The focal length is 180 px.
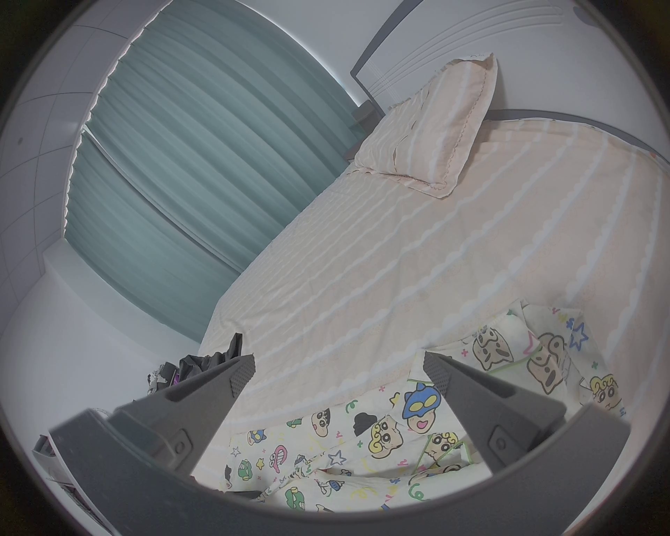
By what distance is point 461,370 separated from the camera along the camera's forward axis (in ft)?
0.182

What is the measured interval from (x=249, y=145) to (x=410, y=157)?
1278mm

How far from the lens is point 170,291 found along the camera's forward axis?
1.582m

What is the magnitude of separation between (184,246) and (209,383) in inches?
76.57

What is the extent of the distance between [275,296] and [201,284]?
156.4 cm

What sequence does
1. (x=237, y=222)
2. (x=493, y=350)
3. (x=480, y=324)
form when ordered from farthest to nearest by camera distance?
(x=237, y=222), (x=480, y=324), (x=493, y=350)

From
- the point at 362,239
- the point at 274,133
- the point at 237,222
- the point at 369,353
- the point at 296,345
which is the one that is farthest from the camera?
the point at 237,222

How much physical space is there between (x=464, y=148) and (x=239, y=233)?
5.298 ft

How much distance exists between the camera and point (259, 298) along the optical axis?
2.338 feet

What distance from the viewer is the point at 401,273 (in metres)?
0.295

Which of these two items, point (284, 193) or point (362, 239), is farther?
point (284, 193)

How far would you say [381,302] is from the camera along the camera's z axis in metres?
0.290

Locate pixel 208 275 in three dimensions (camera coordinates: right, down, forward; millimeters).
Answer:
(-1266, 64, 1595)

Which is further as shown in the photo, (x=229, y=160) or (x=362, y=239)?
(x=229, y=160)

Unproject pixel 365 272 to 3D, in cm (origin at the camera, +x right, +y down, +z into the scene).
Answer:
(6.3, 0.7, 36.4)

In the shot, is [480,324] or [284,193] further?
[284,193]

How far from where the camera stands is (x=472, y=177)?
301mm

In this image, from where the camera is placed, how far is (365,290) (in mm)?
332

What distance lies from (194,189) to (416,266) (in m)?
1.710

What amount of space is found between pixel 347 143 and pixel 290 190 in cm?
59.7

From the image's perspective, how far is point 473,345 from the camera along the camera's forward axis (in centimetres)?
15.2

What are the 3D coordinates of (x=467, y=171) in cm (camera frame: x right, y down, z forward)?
(29.7, -21.7, 31.8)

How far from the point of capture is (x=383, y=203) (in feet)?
1.561
